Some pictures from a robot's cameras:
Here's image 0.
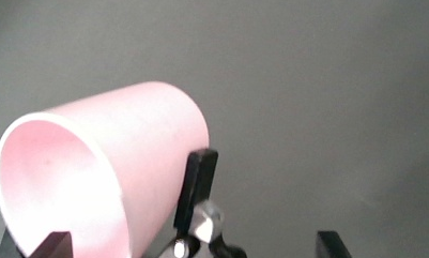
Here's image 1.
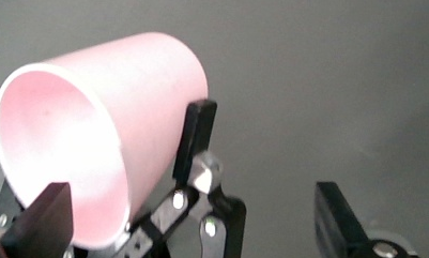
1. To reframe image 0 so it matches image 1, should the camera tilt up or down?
down
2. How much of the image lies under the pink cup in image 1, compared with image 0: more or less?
more
